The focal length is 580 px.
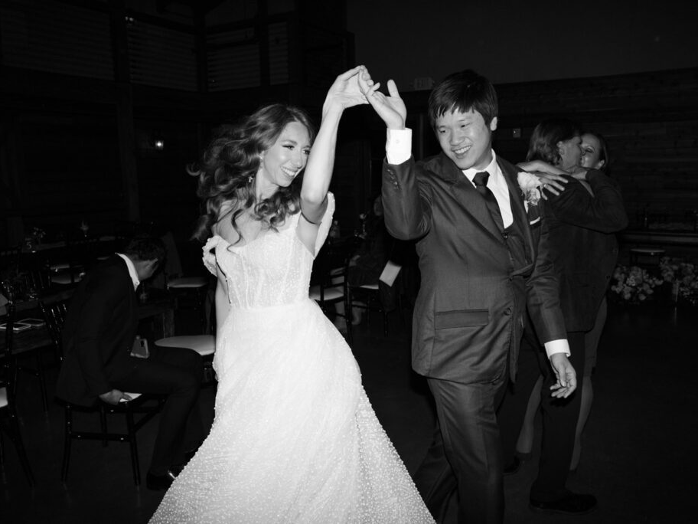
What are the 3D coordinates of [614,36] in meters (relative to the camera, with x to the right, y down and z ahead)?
(4.23, -3.60, 9.28)

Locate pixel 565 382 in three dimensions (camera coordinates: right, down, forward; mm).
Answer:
(812, 453, 2185)

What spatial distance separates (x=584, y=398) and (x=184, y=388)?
2.15 metres

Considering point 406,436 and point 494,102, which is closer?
point 494,102

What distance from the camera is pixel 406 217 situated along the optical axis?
1797 millimetres

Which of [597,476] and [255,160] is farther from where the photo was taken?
[597,476]

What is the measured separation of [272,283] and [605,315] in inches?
73.5

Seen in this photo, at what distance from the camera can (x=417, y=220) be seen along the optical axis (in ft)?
6.01

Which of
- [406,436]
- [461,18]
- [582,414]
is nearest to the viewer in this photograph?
[582,414]

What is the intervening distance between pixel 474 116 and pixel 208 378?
3.34 metres

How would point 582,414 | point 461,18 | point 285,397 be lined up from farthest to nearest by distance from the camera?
1. point 461,18
2. point 582,414
3. point 285,397

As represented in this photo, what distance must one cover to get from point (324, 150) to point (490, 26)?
968cm

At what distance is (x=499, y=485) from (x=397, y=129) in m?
1.33

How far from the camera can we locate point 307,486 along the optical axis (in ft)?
6.36

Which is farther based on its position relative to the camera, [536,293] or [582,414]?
[582,414]

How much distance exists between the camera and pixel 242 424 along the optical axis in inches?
78.3

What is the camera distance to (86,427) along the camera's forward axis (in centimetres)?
403

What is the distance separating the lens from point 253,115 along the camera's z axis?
2.12m

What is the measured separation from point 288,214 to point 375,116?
32.4 ft

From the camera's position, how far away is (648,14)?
906 cm

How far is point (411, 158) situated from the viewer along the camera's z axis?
177 centimetres

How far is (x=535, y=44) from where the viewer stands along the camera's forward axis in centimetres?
988

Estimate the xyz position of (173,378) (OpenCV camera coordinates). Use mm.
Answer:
(-972, 641, 3232)
